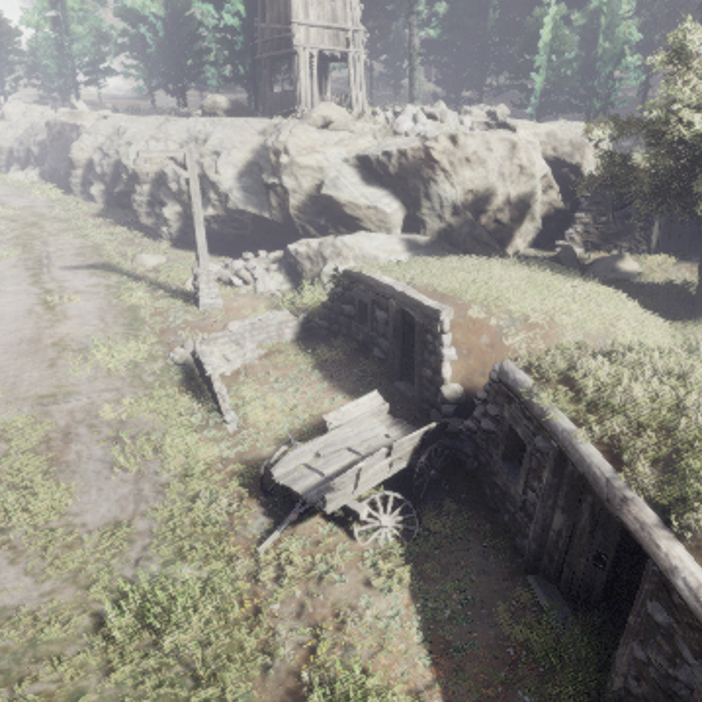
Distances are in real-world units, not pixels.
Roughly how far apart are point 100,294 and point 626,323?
15915 mm

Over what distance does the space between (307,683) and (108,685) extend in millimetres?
2543

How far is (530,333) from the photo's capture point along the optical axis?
13343 millimetres

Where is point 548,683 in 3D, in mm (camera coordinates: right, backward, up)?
(2754, -8286, -4599)

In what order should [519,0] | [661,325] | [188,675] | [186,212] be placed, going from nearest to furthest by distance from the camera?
[188,675] < [661,325] < [186,212] < [519,0]

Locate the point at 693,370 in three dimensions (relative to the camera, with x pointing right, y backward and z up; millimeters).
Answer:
(5605, -9505, -319)

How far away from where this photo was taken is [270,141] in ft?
75.3

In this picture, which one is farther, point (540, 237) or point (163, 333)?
point (540, 237)

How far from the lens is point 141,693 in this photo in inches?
336

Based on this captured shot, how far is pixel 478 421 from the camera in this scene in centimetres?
1180

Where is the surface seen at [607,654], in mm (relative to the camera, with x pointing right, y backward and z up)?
(3733, -8574, -4401)

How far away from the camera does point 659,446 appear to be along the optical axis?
797 centimetres

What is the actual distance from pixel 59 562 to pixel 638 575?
925cm

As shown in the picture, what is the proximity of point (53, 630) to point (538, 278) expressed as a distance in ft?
40.2

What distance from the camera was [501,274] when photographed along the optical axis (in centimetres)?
1560

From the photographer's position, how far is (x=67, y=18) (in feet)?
168

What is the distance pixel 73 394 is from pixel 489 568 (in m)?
10.4

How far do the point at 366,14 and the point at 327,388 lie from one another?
38357 millimetres

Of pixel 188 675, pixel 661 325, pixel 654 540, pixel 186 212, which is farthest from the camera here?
pixel 186 212

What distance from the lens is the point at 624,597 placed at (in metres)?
9.38

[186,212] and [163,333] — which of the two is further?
[186,212]

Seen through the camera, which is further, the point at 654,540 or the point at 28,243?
the point at 28,243

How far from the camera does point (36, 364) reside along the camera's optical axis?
16789mm
